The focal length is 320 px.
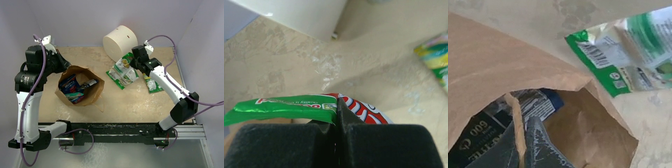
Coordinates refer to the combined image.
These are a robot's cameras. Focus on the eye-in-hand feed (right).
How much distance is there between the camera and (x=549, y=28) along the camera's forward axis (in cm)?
59.0

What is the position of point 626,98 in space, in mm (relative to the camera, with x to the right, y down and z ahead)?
(133, 29, 645)

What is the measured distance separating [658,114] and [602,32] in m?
0.273

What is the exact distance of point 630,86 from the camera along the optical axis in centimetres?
57.7

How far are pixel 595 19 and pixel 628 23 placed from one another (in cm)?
18.6

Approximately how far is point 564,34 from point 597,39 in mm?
111

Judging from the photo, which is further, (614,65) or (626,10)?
(626,10)

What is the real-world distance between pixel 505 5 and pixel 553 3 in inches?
3.78

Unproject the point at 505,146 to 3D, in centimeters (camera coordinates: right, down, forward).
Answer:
(-1.8, 2.0, 10.3)

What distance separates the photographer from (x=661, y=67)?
1.659 feet

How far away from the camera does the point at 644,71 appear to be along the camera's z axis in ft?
1.736

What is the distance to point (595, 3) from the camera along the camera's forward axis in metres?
0.643

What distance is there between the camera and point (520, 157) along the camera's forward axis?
0.095 m

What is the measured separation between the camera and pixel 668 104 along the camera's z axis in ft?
2.270

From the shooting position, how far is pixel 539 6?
23.09 inches

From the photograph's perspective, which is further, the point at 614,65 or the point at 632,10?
the point at 632,10
